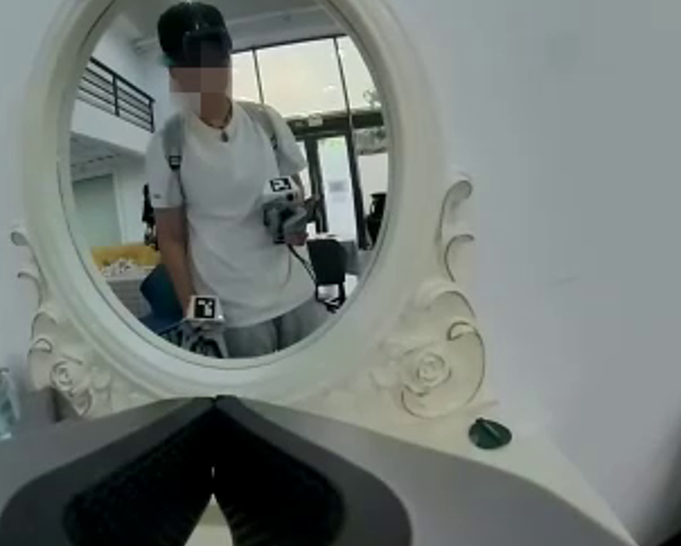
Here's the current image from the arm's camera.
Prompt: Okay, point 55,32 versus point 10,319: which one's closer to the camera?
a: point 55,32
b: point 10,319
Response: a

Prompt: Next, the distance between point 89,39 and point 508,312.
a: 27.1 inches
b: 9.9 inches
c: 16.4 inches
Response: a

Prompt: Give me the range from the camera to point 508,312.
a: 18.5 inches
b: 40.5 inches
Response: a

Prompt: Depth of point 458,213 from the viewer?
a: 16.4 inches
b: 10.7 inches
c: 4.5 inches
d: 7.0 inches
Response: a

